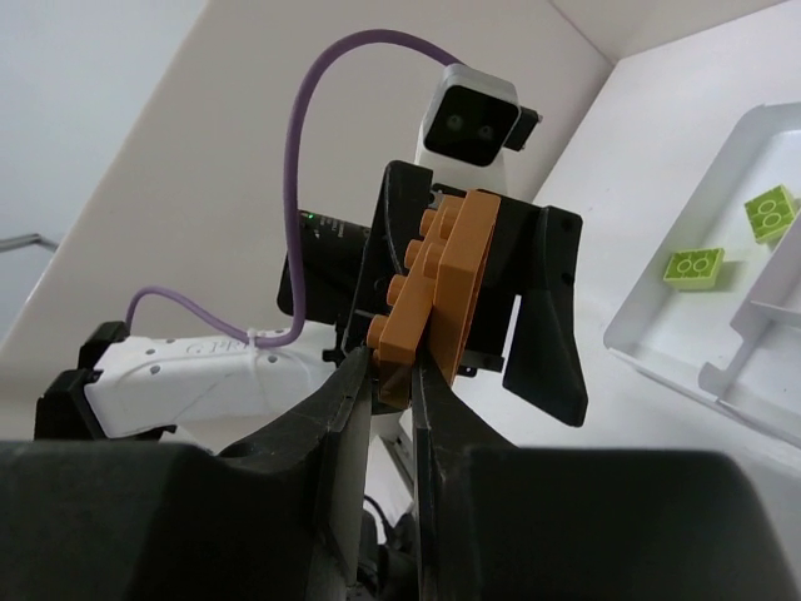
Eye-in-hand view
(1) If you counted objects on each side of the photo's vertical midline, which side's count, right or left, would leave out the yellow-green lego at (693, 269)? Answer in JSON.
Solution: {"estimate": "left"}
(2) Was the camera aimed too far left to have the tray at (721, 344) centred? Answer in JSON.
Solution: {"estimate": "yes"}
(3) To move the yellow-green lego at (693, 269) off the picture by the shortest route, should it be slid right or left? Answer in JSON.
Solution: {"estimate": "right"}
